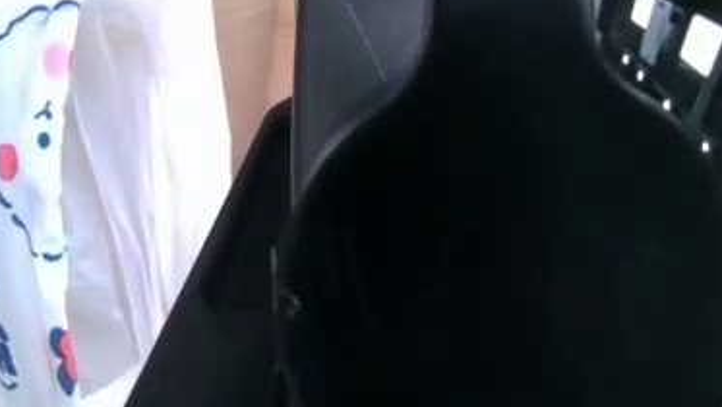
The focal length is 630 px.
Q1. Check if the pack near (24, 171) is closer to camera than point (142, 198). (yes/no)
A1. yes

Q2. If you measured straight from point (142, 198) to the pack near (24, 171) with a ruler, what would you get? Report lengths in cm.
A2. 19 centimetres

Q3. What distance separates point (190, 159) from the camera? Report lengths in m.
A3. 0.42 metres

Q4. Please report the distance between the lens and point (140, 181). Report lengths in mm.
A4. 409 millimetres

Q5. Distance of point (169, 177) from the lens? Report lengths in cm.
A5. 42 centimetres

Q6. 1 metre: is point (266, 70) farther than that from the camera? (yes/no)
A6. no

